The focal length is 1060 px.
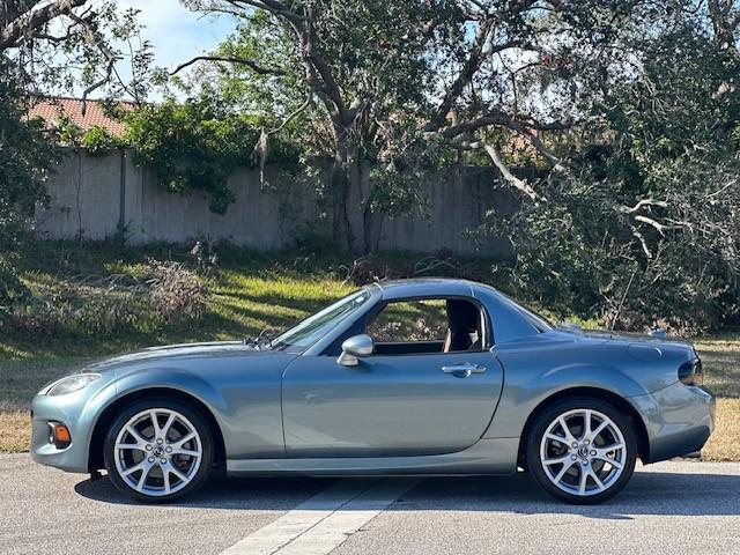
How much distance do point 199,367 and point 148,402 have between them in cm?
40

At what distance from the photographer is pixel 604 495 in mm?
7023

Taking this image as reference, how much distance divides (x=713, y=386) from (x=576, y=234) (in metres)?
3.92

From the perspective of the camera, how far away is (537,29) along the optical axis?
17.2 metres

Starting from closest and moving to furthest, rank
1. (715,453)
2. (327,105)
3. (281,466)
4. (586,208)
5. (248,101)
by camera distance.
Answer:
1. (281,466)
2. (715,453)
3. (586,208)
4. (327,105)
5. (248,101)

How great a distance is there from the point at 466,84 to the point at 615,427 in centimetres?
1166

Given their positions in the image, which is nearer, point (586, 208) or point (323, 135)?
point (586, 208)

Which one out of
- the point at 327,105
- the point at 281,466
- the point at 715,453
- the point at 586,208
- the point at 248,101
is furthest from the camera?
the point at 248,101

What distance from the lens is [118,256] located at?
19.5m

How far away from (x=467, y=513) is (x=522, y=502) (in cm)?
52

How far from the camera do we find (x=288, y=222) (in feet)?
69.4

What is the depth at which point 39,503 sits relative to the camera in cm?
700

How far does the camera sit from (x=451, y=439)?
694cm

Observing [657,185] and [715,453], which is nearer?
[715,453]

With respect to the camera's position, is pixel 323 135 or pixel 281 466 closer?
pixel 281 466

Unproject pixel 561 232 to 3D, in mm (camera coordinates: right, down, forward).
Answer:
(2861, -666, 15867)

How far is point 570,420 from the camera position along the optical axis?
7059 millimetres

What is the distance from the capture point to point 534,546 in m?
6.07

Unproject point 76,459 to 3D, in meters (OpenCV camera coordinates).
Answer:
(-1.90, 1.18, 6.86)

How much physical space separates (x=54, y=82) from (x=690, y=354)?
12.1 metres

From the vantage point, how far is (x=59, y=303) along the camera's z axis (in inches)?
648

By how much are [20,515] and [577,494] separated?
360cm

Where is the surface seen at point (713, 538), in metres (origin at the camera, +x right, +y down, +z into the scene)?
(2.04, 1.55, 6.30)
